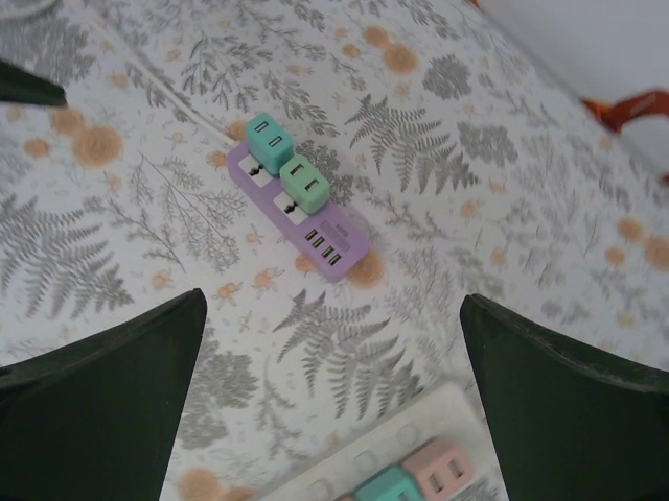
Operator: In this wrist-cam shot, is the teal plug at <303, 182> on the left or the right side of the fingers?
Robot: left
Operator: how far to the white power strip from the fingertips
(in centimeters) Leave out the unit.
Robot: 25
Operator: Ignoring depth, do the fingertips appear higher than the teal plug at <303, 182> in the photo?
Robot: no
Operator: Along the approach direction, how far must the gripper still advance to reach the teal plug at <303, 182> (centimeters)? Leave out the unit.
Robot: 18
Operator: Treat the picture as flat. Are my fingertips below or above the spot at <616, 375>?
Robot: above
